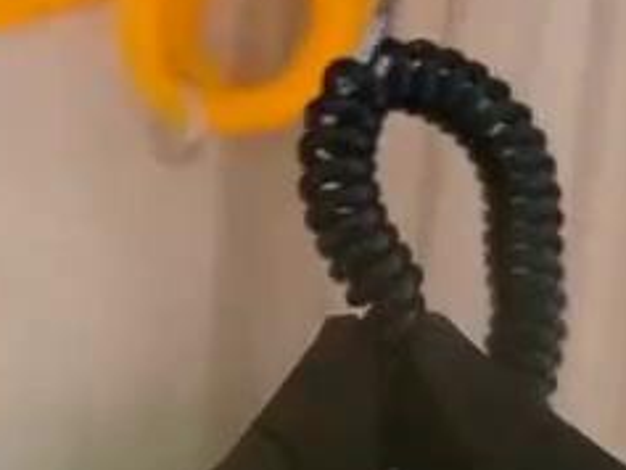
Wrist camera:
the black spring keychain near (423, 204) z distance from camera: 8 inches.
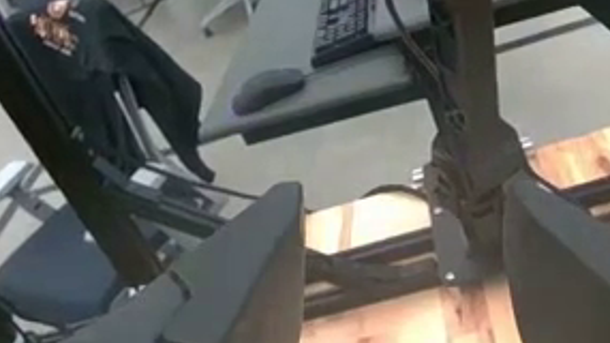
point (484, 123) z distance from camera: 24 inches.
